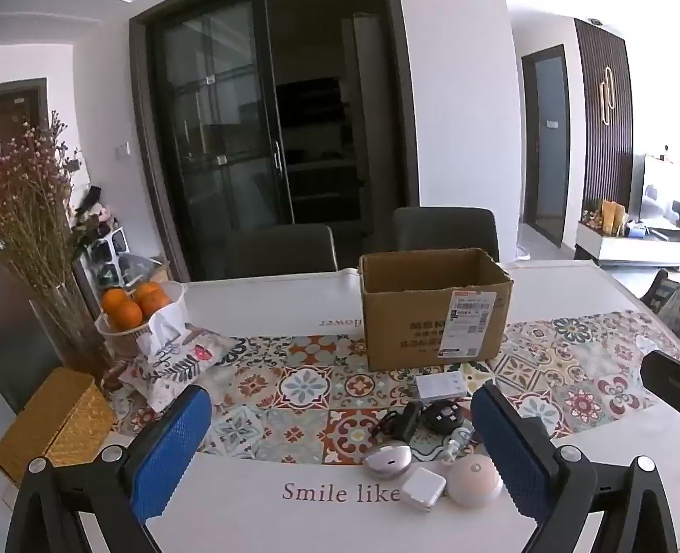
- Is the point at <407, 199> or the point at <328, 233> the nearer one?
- the point at <328, 233>
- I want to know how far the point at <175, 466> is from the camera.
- 7.4 cm
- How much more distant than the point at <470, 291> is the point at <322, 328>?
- 22.3 cm
